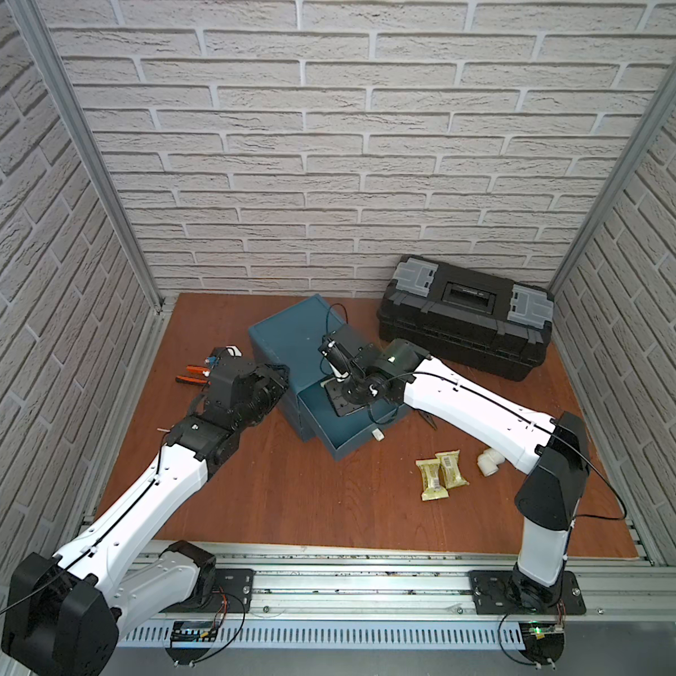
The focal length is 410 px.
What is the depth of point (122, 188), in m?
0.99
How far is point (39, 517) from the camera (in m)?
0.78
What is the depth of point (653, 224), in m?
0.86
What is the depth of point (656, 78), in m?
0.81
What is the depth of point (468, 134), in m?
0.89
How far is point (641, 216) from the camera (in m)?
0.90
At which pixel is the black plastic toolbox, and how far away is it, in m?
(471, 317), 0.970 m
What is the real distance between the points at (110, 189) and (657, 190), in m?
1.21
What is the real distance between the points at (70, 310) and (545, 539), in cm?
95.6
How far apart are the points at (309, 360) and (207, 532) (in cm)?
40.6
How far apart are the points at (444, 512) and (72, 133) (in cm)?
111.6
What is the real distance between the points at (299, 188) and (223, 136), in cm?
20.3
